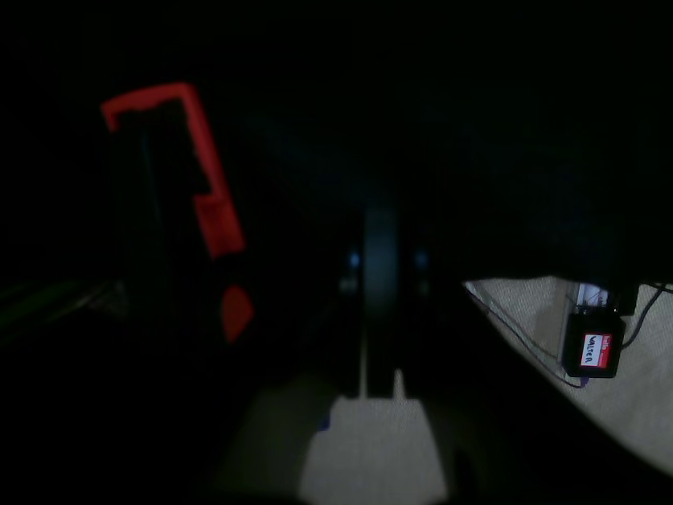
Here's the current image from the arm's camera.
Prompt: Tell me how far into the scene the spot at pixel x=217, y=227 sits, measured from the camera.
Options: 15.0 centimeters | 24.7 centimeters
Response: 15.0 centimeters

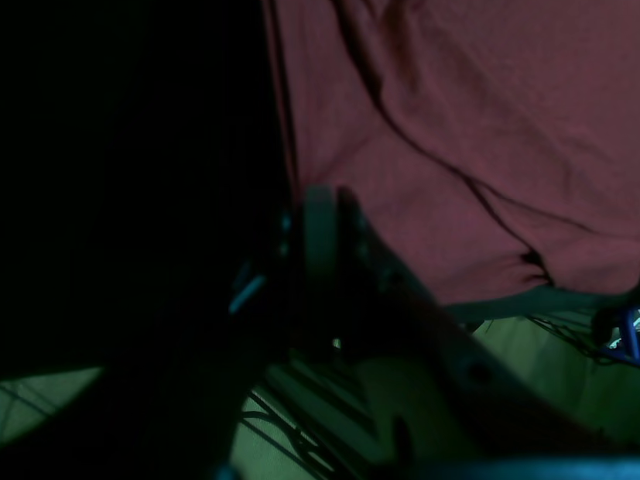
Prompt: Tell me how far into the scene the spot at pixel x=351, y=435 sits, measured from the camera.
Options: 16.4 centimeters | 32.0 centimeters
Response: 32.0 centimeters

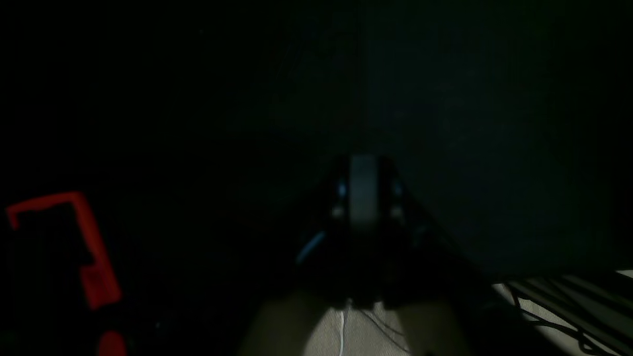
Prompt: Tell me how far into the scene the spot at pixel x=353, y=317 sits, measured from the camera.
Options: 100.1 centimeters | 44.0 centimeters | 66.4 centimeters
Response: 100.1 centimeters

